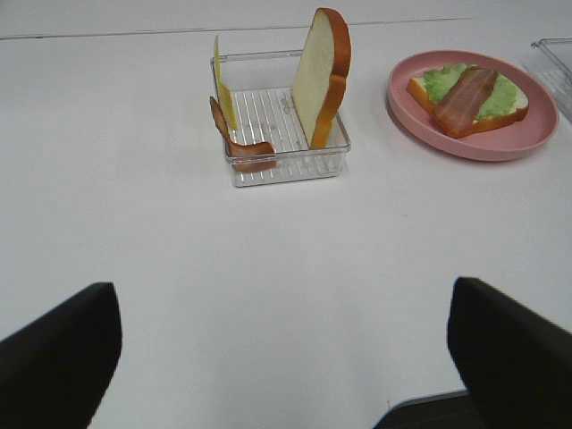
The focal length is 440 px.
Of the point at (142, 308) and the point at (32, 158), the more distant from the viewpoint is the point at (32, 158).
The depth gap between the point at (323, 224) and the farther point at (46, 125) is 3.0 inches.
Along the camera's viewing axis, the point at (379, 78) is 24.9 inches out.
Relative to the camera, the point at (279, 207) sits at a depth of 18.4 inches.
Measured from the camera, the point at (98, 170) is 19.2 inches away.
